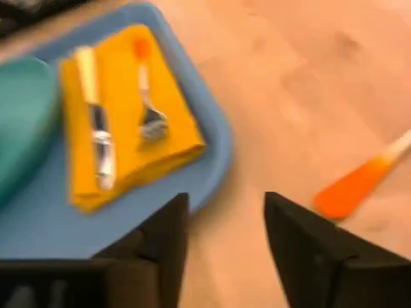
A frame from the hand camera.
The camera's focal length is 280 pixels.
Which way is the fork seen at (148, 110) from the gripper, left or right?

Left, judging by the image.

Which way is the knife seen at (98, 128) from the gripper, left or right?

Left, judging by the image.

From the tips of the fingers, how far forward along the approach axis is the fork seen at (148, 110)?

Close to 15cm.

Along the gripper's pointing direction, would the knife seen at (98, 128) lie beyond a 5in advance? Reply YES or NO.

YES

